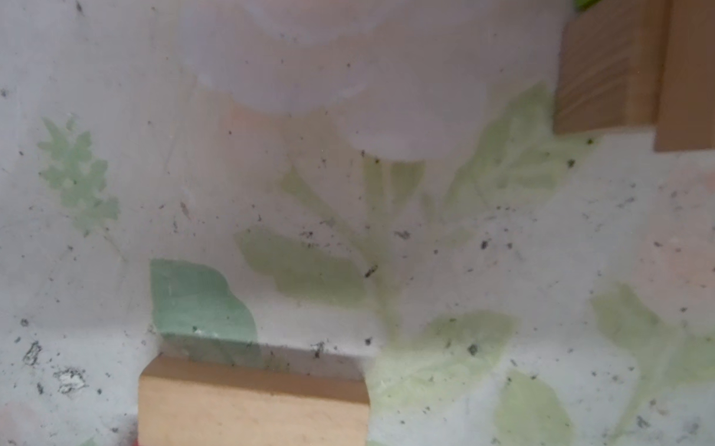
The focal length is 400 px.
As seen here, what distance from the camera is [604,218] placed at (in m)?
0.138

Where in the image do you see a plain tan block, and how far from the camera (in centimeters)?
[253,415], 11.9 centimeters

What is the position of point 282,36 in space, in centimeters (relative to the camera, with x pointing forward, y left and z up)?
(12.3, 2.4, 5.2)

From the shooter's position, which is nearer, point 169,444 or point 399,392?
point 169,444

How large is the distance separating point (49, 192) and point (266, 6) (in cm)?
8.9

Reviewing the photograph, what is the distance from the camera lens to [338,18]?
4.88 inches

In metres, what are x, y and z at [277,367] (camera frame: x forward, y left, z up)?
(0.133, 0.029, -0.048)

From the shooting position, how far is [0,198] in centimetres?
11.8

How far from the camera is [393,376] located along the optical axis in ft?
0.451

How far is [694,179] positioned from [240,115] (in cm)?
14.0

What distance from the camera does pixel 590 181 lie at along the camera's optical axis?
0.137 m

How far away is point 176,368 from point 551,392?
129 mm

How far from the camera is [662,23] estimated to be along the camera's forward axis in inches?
3.99

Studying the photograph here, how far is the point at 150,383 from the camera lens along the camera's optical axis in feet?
0.377

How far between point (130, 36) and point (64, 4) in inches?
0.84

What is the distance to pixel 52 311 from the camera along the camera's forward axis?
123mm
